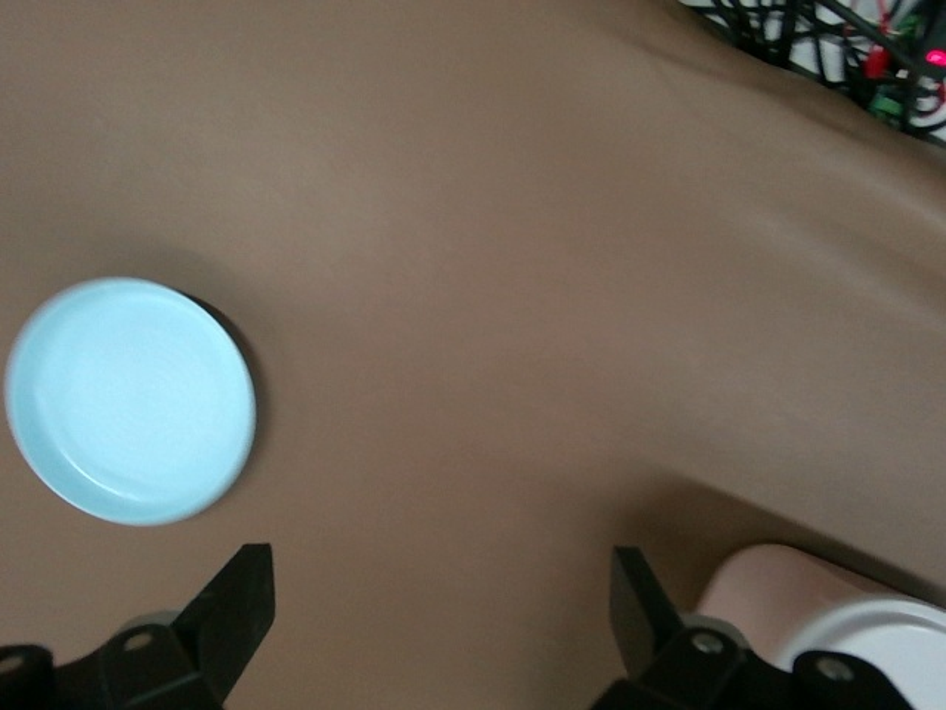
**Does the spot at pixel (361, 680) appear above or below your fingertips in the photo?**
below

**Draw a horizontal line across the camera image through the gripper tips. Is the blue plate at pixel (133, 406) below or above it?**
above

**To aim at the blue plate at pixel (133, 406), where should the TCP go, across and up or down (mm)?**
257 left / 3 up

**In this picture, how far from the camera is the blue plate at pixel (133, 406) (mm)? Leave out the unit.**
441

